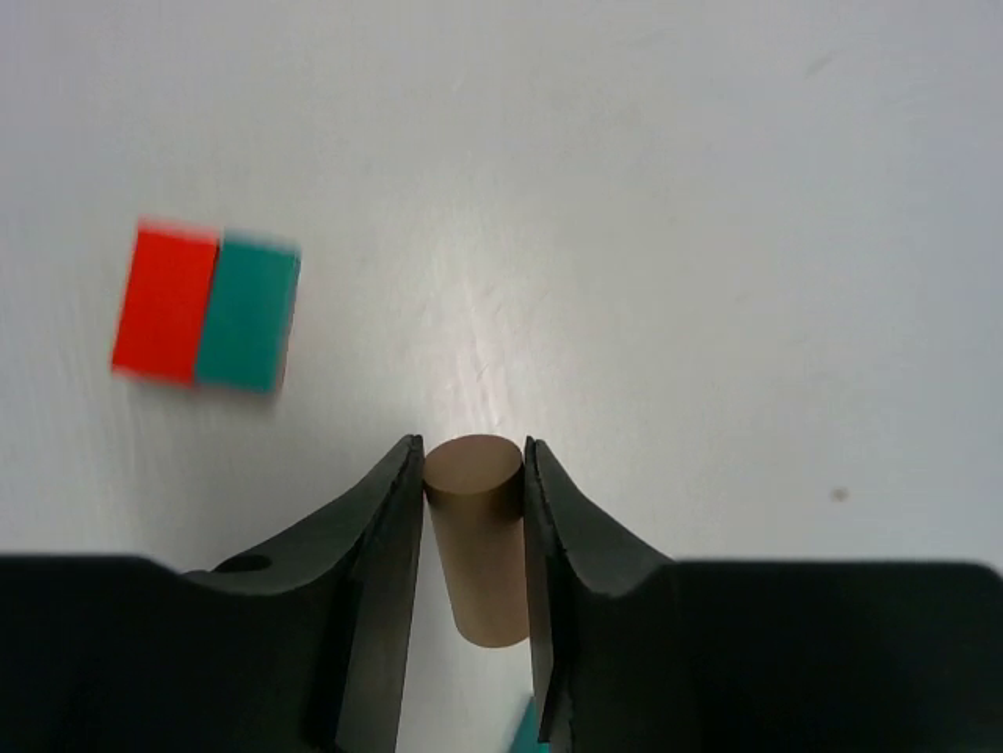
- What width must the gripper clear to close on the teal block @ (245, 330)? No need to be exact.
- 3 centimetres
- What's the end-to-end length of the teal block @ (245, 330)? No need to be exact.
- 5 centimetres
- The teal block @ (245, 330) — depth? No need to be exact.
- 21 centimetres
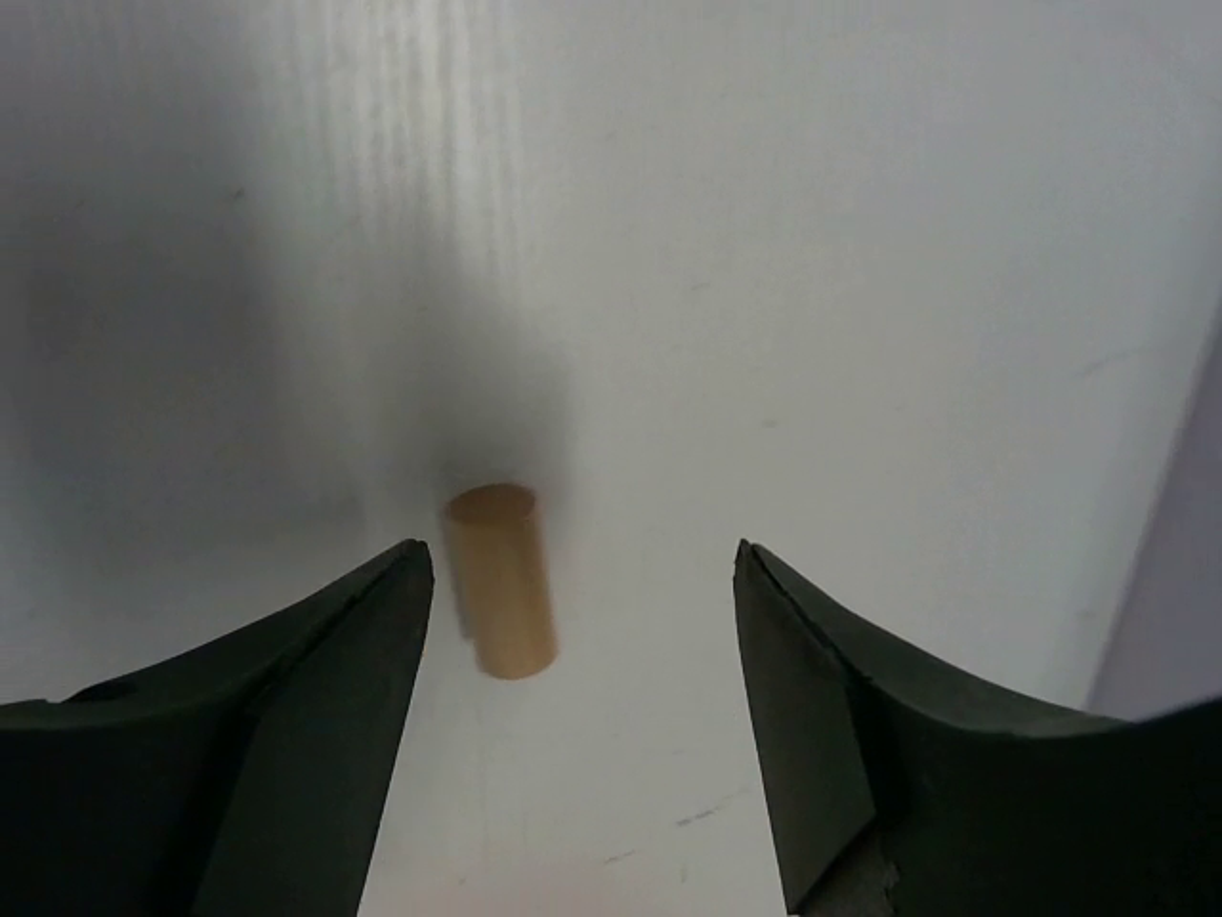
- What's the end-to-end length of the short tan cylinder @ (493, 533)? No need to be exact.
- 5 centimetres
- The short tan cylinder @ (493, 533) — depth? No need to be exact.
- 19 centimetres
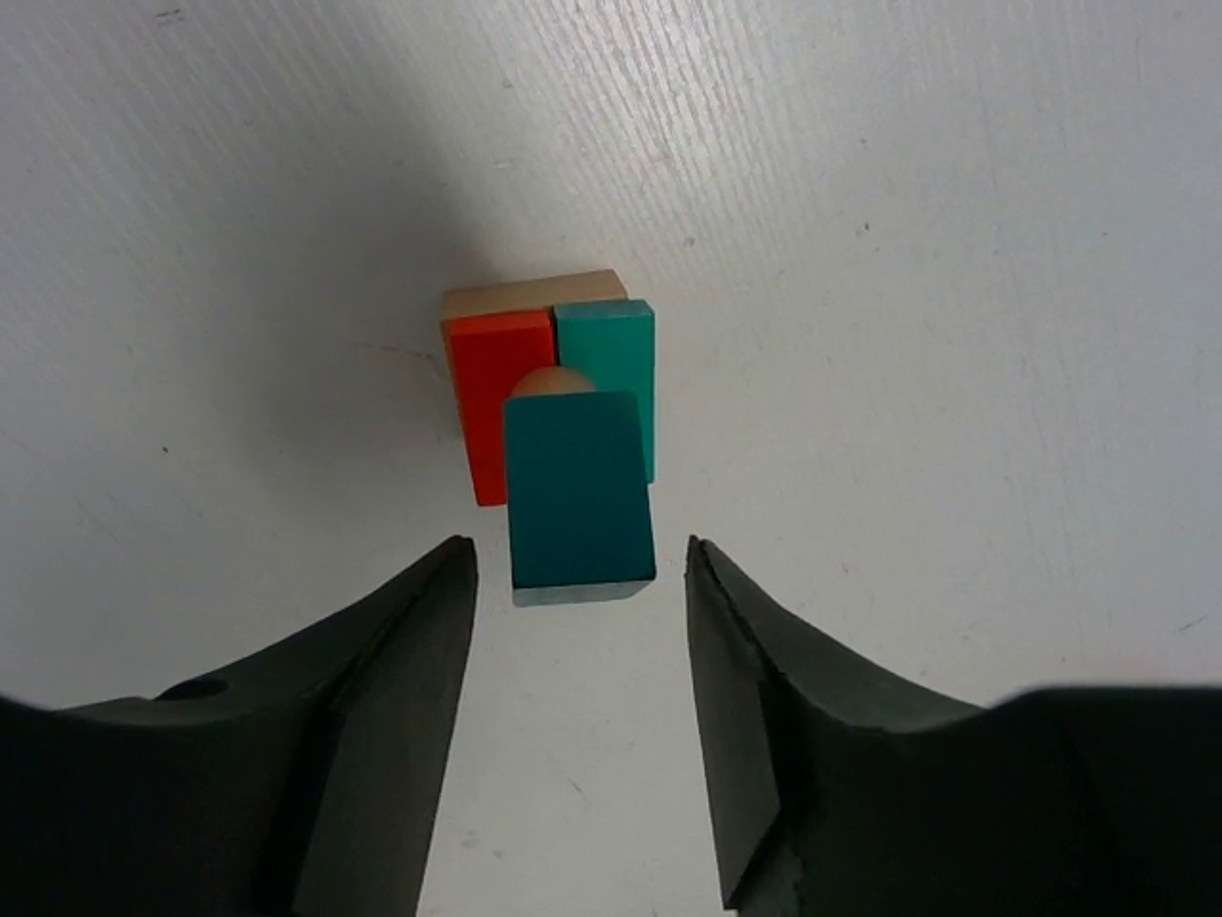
- The red block @ (493, 352) — depth? No need to be exact.
- 19 centimetres
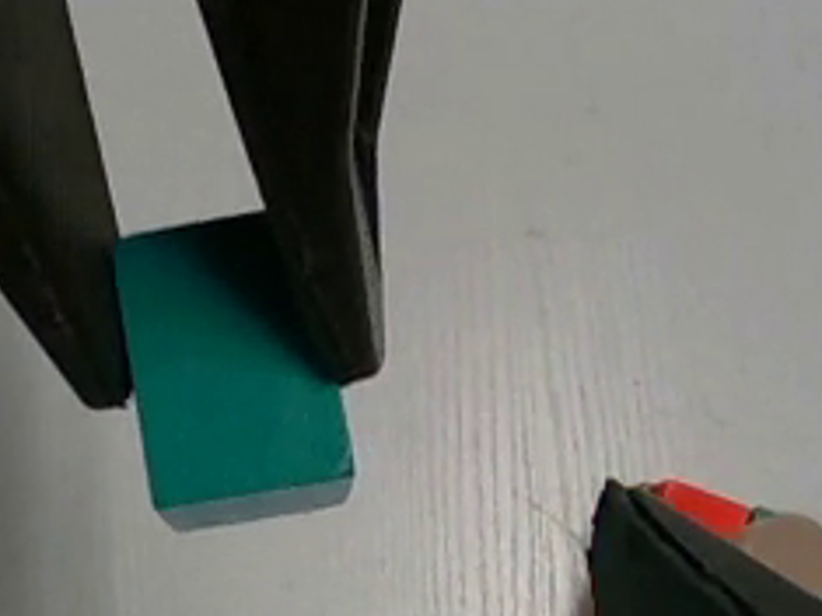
- The teal block @ (239, 414) — depth? No need to be exact.
- 17 centimetres
